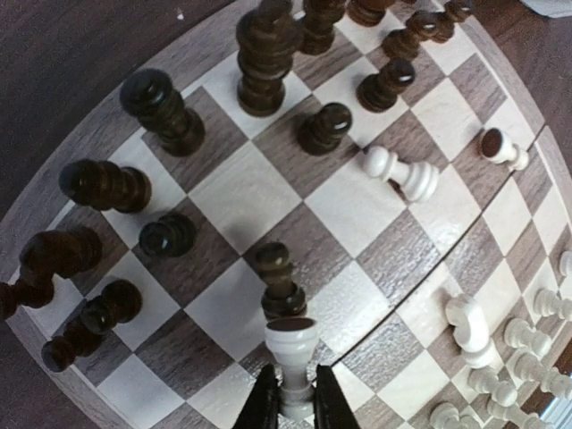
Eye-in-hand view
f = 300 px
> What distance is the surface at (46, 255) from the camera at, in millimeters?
67 millimeters
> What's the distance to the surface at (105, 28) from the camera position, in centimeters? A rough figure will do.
12 centimeters
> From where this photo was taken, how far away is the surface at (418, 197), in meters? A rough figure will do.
0.10 meters
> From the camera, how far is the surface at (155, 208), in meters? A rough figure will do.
0.10 meters
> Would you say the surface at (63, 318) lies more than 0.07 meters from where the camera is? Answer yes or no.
Yes
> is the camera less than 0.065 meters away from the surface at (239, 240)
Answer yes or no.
No
